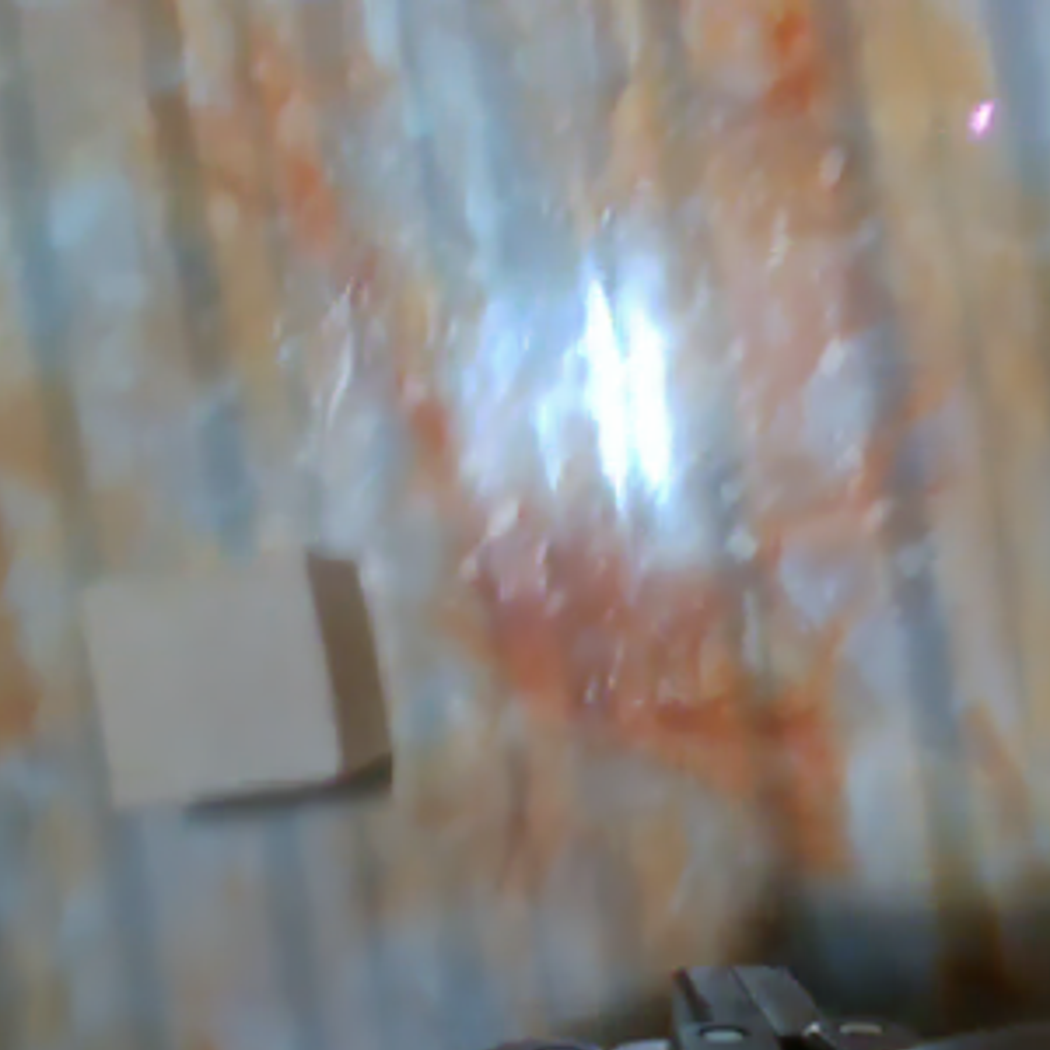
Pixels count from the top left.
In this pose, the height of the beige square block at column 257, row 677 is 2.5 inches.
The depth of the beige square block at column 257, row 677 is 14.9 inches.
